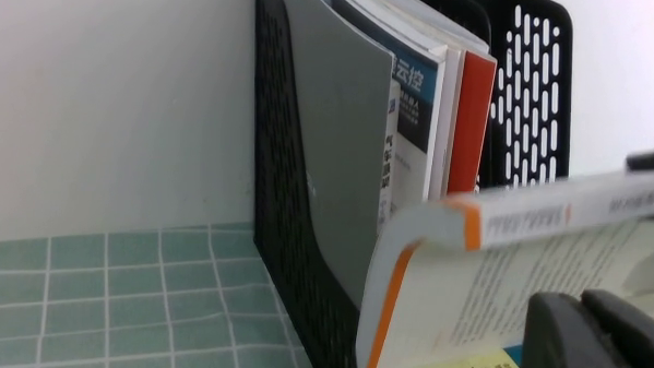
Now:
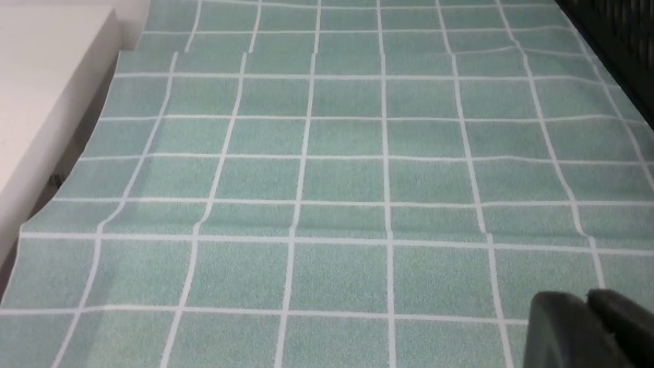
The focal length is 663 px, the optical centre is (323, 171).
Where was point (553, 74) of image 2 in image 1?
[252, 341]
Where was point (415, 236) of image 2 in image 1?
out of view
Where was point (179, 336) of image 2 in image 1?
out of view
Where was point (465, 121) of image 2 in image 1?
out of view
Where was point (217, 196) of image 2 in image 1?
out of view
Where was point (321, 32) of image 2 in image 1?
[49, 304]
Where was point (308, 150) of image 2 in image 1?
out of view
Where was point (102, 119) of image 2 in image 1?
out of view
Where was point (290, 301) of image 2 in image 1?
out of view
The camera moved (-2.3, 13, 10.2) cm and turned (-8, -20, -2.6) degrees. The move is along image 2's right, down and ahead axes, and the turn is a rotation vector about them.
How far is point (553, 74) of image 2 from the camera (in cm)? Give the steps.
Match in image 1: (252, 341)
Lens distortion: small
With the camera's turn undone = (252, 341) rotated by (8, 20, 2.6) degrees = (480, 249)
Disparity in y = 249 - 74 = 175 px
Pixels from centre = 249 - 171 = 78 px
Depth = (focal length * move down - pixels from centre * move ahead) / disparity = (663 * 13 - 78 * 10.2) / 175 = (8619 - 795.6) / 175 = 7823.4 / 175 = 44.7 cm
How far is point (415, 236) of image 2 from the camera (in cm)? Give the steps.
Match in image 1: out of view, so can't triangulate
Estimated depth ~ 34.1 cm
